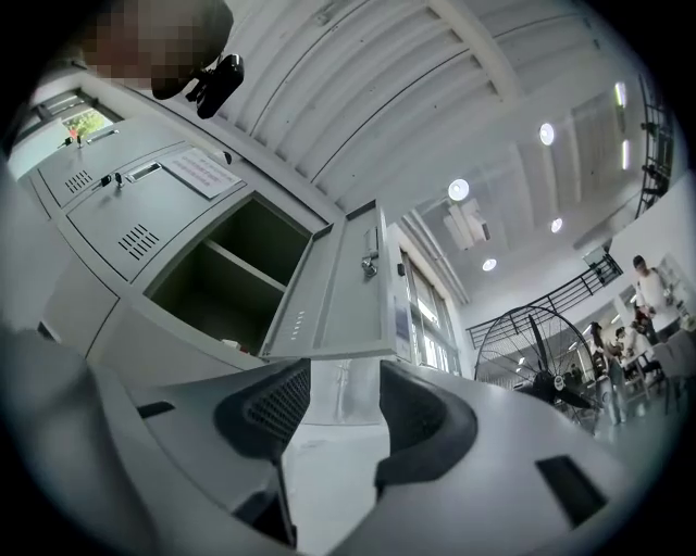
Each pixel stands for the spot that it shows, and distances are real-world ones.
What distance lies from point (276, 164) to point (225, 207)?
3.579 ft

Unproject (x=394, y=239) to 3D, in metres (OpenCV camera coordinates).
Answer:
(0.745, -0.689, 2.624)

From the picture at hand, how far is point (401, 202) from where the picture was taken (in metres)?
1.352

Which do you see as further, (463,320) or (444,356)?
(463,320)

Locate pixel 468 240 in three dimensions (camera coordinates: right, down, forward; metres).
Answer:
(2.988, -1.017, 3.535)

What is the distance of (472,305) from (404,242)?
3012mm

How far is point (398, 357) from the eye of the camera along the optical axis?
1.293m

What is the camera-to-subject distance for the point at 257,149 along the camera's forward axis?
0.983m

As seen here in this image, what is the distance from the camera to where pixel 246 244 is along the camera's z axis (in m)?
0.560

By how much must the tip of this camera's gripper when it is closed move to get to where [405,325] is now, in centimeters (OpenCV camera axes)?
(58.6, 41.0, 151.7)

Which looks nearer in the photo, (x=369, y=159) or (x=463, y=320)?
(x=369, y=159)

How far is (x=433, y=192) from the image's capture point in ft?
3.841

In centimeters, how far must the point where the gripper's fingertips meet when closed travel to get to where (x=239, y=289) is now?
45.3

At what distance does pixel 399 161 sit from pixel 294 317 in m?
1.400

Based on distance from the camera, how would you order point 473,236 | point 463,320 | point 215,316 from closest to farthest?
point 215,316 → point 473,236 → point 463,320

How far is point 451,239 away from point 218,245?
14.555 ft

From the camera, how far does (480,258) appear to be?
377.3cm

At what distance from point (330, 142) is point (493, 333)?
513.7 centimetres

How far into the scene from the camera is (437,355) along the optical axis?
2.588 meters

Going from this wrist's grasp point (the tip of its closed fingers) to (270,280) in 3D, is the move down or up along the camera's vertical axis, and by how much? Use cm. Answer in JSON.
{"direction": "up", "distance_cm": 5.3}

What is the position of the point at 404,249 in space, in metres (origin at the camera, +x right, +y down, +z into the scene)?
(1.229, -0.712, 3.544)

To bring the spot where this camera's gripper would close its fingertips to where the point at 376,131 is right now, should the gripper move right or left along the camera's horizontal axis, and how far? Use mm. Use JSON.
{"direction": "right", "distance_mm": 211}

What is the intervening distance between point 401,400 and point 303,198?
144.2cm

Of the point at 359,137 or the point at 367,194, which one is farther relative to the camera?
the point at 367,194

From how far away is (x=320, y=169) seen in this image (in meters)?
1.215

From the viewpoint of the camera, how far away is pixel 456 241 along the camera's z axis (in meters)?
3.621

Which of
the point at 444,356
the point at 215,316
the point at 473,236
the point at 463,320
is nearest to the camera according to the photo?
the point at 215,316
